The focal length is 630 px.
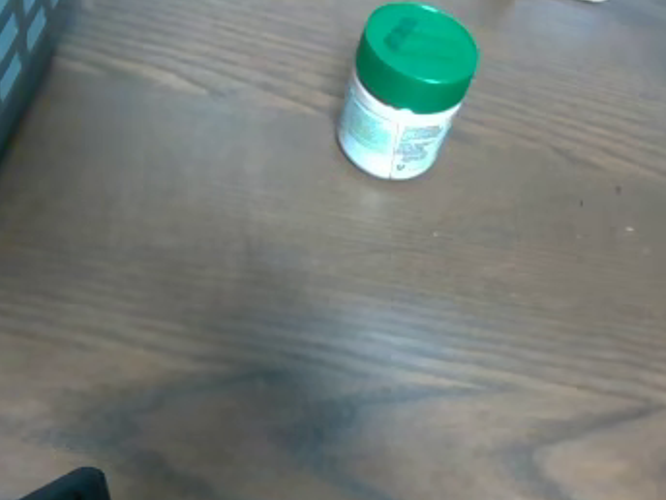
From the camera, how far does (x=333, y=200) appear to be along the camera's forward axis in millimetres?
381

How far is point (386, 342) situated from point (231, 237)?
10.2cm

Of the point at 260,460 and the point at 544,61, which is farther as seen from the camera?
the point at 544,61

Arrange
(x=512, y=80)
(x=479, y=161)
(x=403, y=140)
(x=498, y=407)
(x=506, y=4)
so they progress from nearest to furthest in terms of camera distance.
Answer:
(x=498, y=407)
(x=403, y=140)
(x=479, y=161)
(x=512, y=80)
(x=506, y=4)

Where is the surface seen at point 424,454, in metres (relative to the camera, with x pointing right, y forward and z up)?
(0.046, 0.305, -0.102)

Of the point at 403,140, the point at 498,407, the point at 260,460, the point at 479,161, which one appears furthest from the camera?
the point at 479,161

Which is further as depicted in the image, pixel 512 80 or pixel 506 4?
pixel 506 4

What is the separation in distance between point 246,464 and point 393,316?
11.1cm

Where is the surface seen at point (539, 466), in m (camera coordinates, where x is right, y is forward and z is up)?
(0.107, 0.312, -0.112)

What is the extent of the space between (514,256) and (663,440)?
137 mm

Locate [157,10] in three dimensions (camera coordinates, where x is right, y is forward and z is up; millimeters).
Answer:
(-116, 441, 159)

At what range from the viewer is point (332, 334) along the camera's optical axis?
332 millimetres

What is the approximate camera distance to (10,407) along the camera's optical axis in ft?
0.934

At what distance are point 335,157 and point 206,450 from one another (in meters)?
0.195

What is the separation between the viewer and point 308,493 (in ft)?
0.938

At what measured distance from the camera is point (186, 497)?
0.276m

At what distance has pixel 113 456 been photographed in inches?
11.05

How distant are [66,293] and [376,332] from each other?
155mm

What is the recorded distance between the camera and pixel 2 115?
1.079ft

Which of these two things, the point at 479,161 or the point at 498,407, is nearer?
the point at 498,407

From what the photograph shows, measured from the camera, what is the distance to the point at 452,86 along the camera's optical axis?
0.338 meters

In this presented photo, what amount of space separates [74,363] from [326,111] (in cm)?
21.9

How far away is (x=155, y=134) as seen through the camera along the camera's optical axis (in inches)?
15.05
